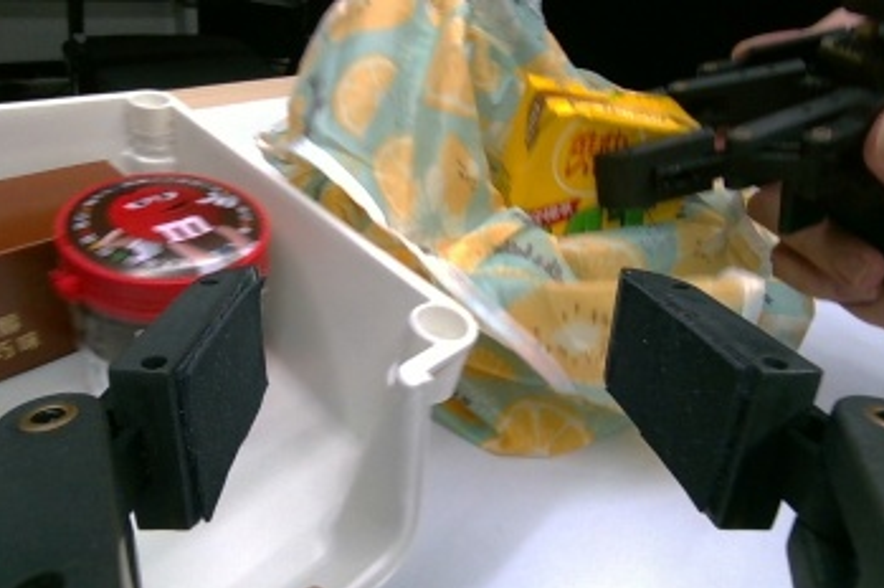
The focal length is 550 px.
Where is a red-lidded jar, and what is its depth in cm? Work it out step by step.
Pixel: (155, 229)
Endpoints: (71, 304), (237, 187)
Size in pixels = √((237 - 71)² + (304 - 187)²) = 203 px
Physical size ≈ 6.7 cm
Depth = focal length · physical size / size in pixels = 550 · 6.7 / 203 = 18.2 cm
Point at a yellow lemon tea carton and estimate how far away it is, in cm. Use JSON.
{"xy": [576, 122], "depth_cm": 20.0}
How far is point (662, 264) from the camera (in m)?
0.22
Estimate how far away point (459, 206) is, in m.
0.20
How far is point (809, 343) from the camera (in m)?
0.33
